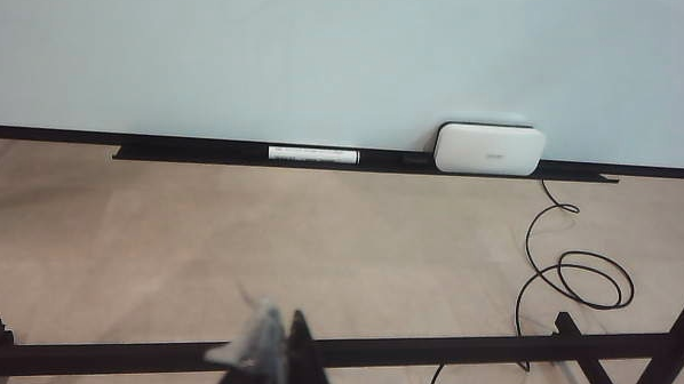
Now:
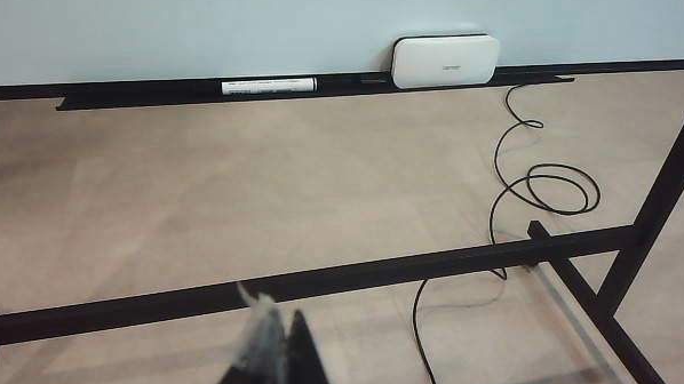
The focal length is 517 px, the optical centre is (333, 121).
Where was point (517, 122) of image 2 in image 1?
[553, 204]
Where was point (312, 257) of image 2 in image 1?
[329, 321]
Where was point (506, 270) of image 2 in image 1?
[530, 363]
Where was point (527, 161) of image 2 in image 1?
[560, 246]
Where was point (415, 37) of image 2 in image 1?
[461, 122]
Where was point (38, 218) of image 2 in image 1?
[67, 245]
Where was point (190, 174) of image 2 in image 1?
[218, 218]
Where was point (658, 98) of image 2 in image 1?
out of view
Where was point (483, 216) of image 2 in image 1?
[509, 299]
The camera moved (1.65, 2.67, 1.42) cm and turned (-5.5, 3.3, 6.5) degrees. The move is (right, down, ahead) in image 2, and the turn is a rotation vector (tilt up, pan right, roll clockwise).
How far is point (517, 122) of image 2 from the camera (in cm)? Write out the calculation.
In image 1: (553, 204)
Lens distortion: small
Without the rotation = (553, 204) rotated by (5.5, -3.3, -6.5) degrees = (522, 130)
Shift in y = 130 - 122 = 8 px, too small to triangulate
Estimated depth ≈ 190.6 cm
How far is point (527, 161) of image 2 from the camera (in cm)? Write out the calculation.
In image 1: (560, 246)
Lens distortion: small
Without the rotation = (560, 246) rotated by (5.5, -3.3, -6.5) degrees = (531, 169)
Shift in y = 169 - 161 = 8 px, too small to triangulate
Estimated depth ≈ 170.1 cm
